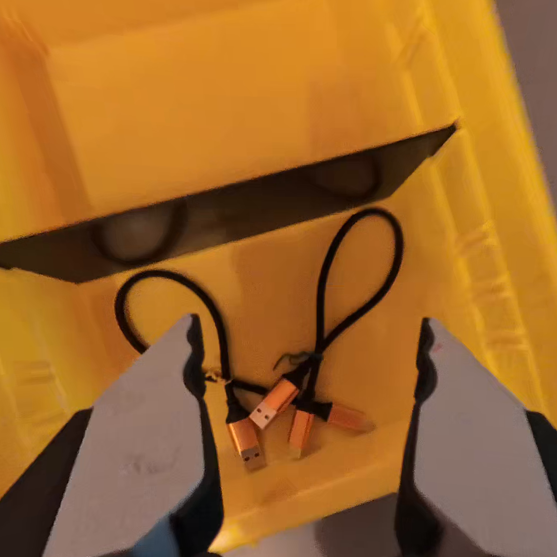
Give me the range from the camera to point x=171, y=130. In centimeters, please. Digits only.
25.1
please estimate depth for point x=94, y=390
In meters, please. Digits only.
0.205
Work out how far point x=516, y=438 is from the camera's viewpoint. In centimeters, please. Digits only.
7.2
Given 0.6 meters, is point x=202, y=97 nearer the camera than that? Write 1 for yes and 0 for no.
1
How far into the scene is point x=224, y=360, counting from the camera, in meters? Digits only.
0.220
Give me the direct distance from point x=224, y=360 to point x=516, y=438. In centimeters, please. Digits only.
16.8
